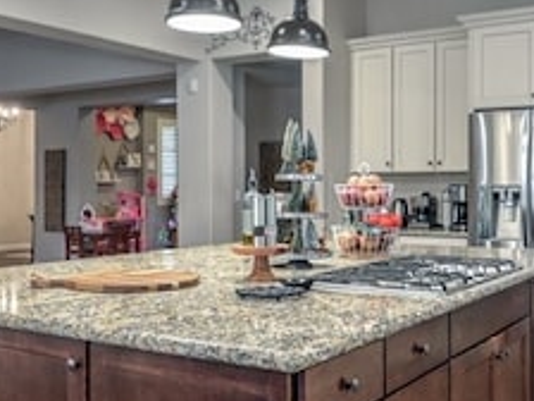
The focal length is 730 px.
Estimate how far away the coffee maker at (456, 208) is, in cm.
569.9
